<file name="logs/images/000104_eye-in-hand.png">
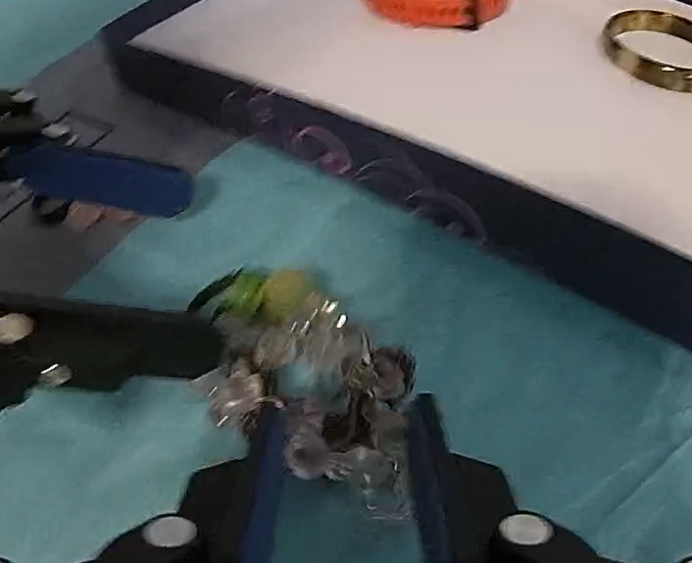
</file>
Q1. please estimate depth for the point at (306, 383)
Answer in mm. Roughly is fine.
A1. I'd say 140 mm.

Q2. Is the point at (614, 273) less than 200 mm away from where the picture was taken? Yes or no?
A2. yes

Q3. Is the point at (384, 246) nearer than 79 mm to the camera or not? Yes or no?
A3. no

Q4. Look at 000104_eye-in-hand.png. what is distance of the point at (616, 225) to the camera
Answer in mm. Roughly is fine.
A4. 133 mm or so.

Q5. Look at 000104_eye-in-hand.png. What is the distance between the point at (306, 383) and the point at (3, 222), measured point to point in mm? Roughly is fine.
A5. Best guess: 157 mm.

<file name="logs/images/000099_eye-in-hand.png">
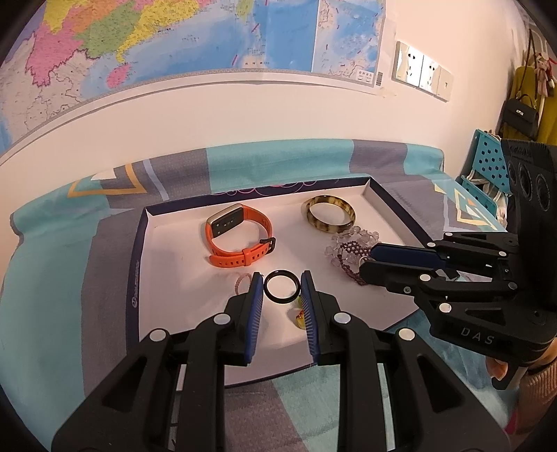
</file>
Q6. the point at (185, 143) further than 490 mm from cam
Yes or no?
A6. no

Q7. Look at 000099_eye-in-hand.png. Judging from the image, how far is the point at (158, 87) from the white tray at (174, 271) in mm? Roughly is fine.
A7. Approximately 229 mm.

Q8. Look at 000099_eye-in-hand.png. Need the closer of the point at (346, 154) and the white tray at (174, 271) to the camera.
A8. That's the white tray at (174, 271).

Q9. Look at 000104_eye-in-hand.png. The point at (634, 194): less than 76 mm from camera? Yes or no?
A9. no

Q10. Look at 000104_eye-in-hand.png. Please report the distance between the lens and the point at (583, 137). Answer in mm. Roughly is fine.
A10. Depth: 201 mm.

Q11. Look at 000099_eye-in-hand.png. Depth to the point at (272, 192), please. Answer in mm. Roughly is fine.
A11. It's 246 mm away.

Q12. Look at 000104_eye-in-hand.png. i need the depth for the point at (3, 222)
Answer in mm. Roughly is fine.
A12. Depth: 215 mm.

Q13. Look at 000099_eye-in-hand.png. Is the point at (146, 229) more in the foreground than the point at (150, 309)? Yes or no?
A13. no

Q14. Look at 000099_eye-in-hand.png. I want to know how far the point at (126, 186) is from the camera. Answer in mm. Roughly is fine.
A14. That's 244 mm.

